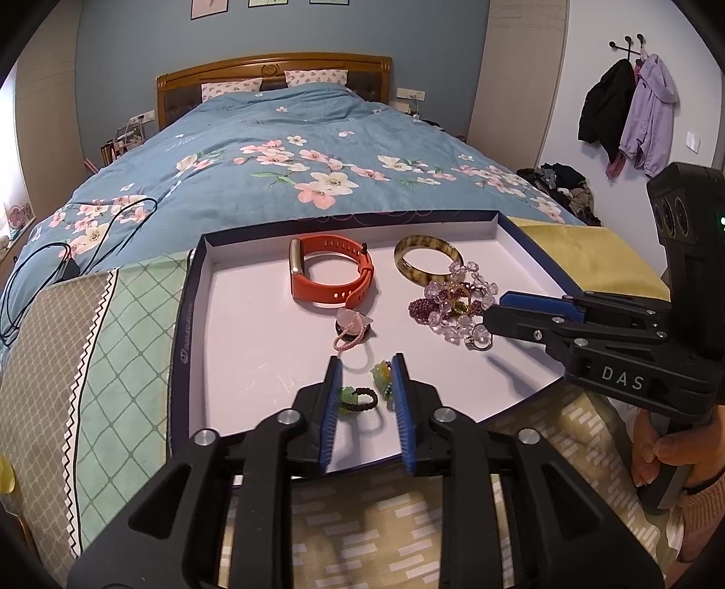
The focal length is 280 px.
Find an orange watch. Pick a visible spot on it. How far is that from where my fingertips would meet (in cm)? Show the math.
Where the fingertips would meet: pixel (365, 364), depth ≈ 13.1 cm
Orange watch: pixel (351, 293), depth ≈ 17.9 cm
Forward = object depth - fingertip depth = 17.9 - 13.1 = 4.8 cm
Right of the fingertips ≈ -0.9 cm
Down from the fingertips ≈ -3.4 cm
Distance = √(forward² + right² + down²) = √(4.8² + (-0.9)² + (-3.4)²) = 6.0 cm
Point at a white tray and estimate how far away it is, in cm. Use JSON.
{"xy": [250, 344], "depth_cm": 16.3}
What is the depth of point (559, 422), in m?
0.137
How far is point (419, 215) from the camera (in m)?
0.252
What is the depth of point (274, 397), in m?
0.140
